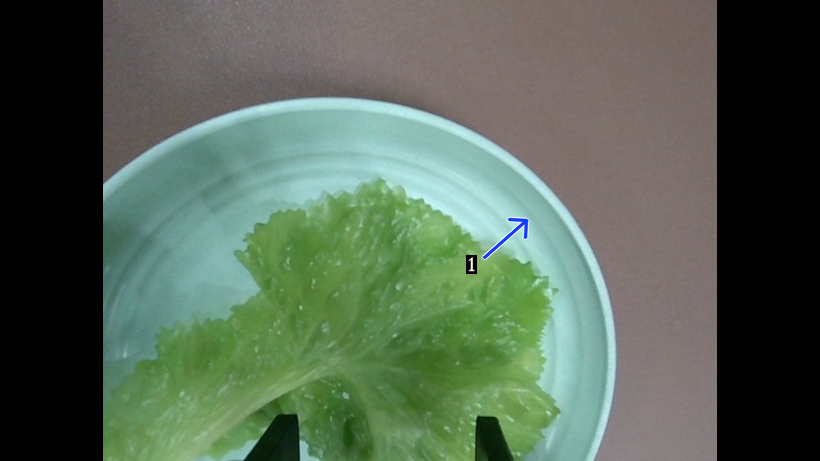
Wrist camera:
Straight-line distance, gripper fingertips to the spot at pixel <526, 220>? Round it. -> 10cm
